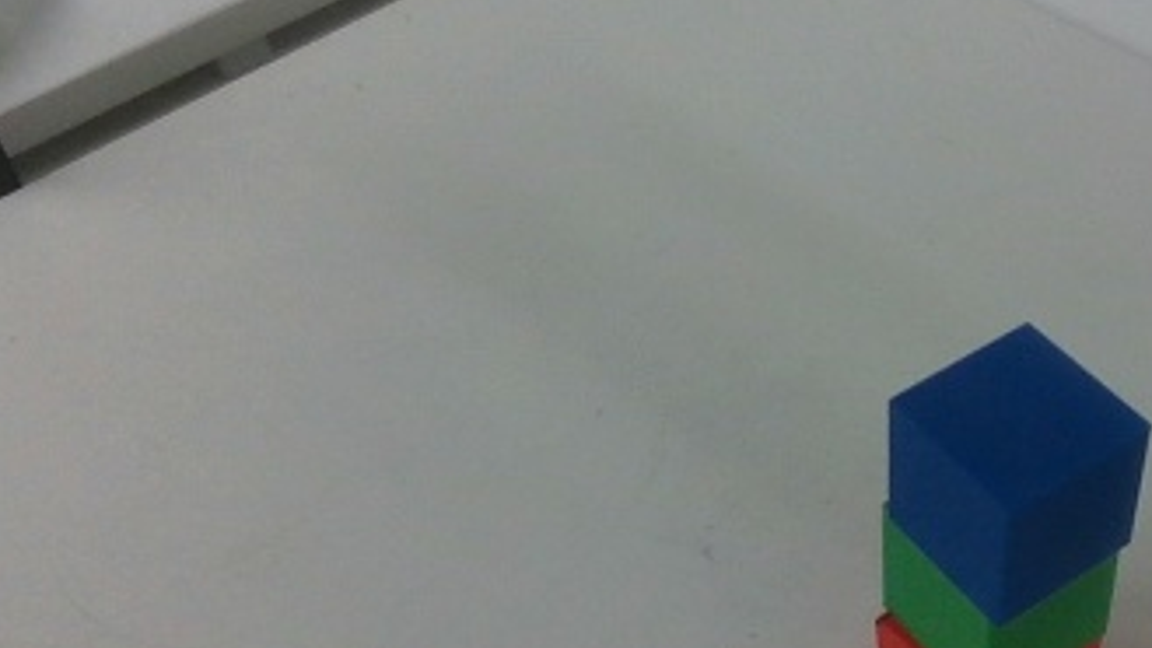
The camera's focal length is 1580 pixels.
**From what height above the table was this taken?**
0.46 m.

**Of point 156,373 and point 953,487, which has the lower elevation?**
Point 156,373.

